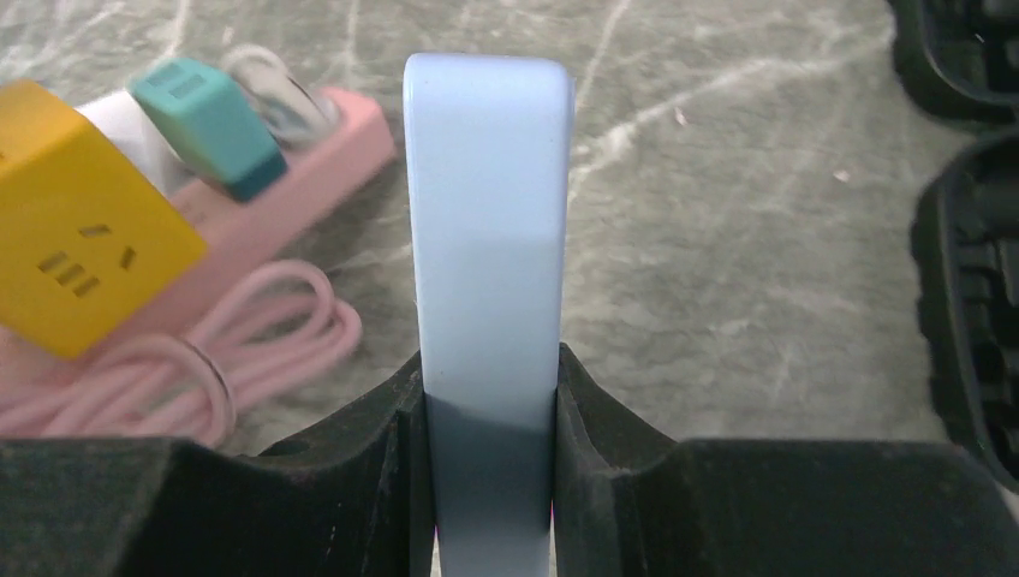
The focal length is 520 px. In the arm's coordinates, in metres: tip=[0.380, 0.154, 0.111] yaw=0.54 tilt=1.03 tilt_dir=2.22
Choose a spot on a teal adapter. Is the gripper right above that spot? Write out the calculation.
Teal adapter: pixel (204, 126)
Where the gripper would land: (498, 351)
Gap right in the picture ~ -0.110 m
Gap up in the picture ~ 0.080 m
Picture right, in the arm's axes = (cos(yaw), sin(yaw)) = (cos(0.54), sin(0.54)) = (0.858, 0.514)
Picture up, in the arm's axes = (-sin(yaw), cos(yaw)) = (-0.514, 0.858)
Move = gap right * picture right + gap up * picture up = -0.110 * (0.858, 0.514) + 0.080 * (-0.514, 0.858) = (-0.136, 0.012) m
New position = tip + move = (0.380, 0.154) + (-0.136, 0.012) = (0.244, 0.166) m
Distance to move = sqrt((-0.136)**2 + 0.012**2) = 0.137 m
Lined up (within 0.02 m)? 0.137 >= 0.02, so no
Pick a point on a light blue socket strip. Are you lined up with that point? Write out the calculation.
Light blue socket strip: pixel (487, 228)
Where the gripper would land: (498, 351)
Gap right in the picture ~ 0.012 m (measured parallel to the ground, though from here the point appears left of the landing spot)
Gap up in the picture ~ 0.020 m
Picture right, in the arm's axes = (cos(yaw), sin(yaw)) = (cos(0.54), sin(0.54)) = (0.858, 0.514)
Picture up, in the arm's axes = (-sin(yaw), cos(yaw)) = (-0.514, 0.858)
Move = gap right * picture right + gap up * picture up = 0.012 * (0.858, 0.514) + 0.020 * (-0.514, 0.858) = (0.000, 0.023) m
New position = tip + move = (0.380, 0.154) + (0.000, 0.023) = (0.380, 0.177) m
Distance to move = sqrt(0.000**2 + 0.023**2) = 0.023 m
Lined up (within 0.02 m)? 0.023 >= 0.02, so no
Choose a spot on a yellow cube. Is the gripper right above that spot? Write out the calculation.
Yellow cube: pixel (78, 241)
Where the gripper would land: (498, 351)
Gap right in the picture ~ -0.132 m
Gap up in the picture ~ 0.034 m
Picture right, in the arm's axes = (cos(yaw), sin(yaw)) = (cos(0.54), sin(0.54)) = (0.858, 0.514)
Picture up, in the arm's axes = (-sin(yaw), cos(yaw)) = (-0.514, 0.858)
Move = gap right * picture right + gap up * picture up = -0.132 * (0.858, 0.514) + 0.034 * (-0.514, 0.858) = (-0.131, -0.039) m
New position = tip + move = (0.380, 0.154) + (-0.131, -0.039) = (0.249, 0.115) m
Distance to move = sqrt((-0.131)**2 + (-0.039)**2) = 0.137 m
Lined up (within 0.02 m)? 0.137 >= 0.02, so no
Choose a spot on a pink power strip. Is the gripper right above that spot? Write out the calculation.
Pink power strip: pixel (301, 180)
Where the gripper would land: (498, 351)
Gap right in the picture ~ -0.098 m
Gap up in the picture ~ 0.073 m
Picture right, in the arm's axes = (cos(yaw), sin(yaw)) = (cos(0.54), sin(0.54)) = (0.858, 0.514)
Picture up, in the arm's axes = (-sin(yaw), cos(yaw)) = (-0.514, 0.858)
Move = gap right * picture right + gap up * picture up = -0.098 * (0.858, 0.514) + 0.073 * (-0.514, 0.858) = (-0.122, 0.012) m
New position = tip + move = (0.380, 0.154) + (-0.122, 0.012) = (0.258, 0.166) m
Distance to move = sqrt((-0.122)**2 + 0.012**2) = 0.123 m
Lined up (within 0.02 m)? 0.123 >= 0.02, so no
